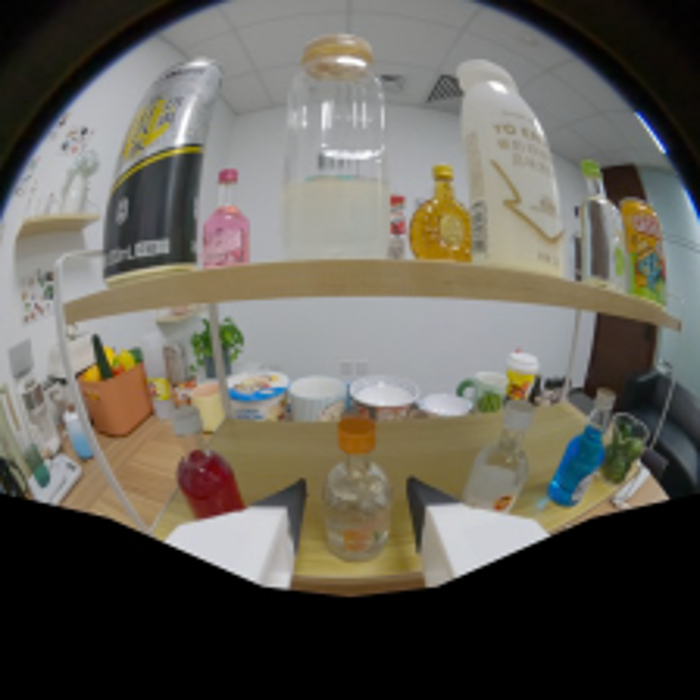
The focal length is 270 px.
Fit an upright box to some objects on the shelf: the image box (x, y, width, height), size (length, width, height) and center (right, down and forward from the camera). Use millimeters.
- clear bottle with orange cap: [322, 416, 72, 146], [34, 22, 97], [5, 84, 127] mm

